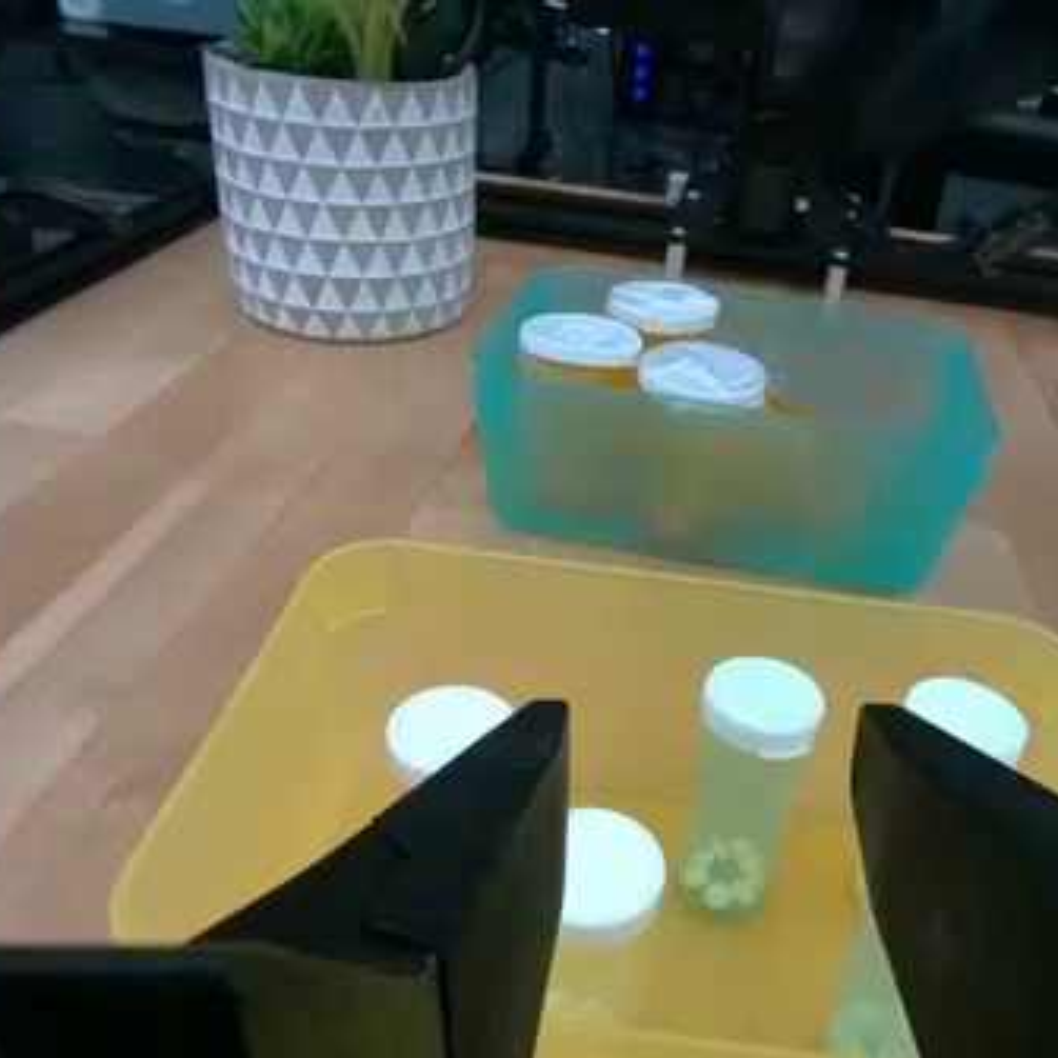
Tell me how wide the small bottle seen at (762,696) is. Measure in cm. Leave out the unit.
2.1
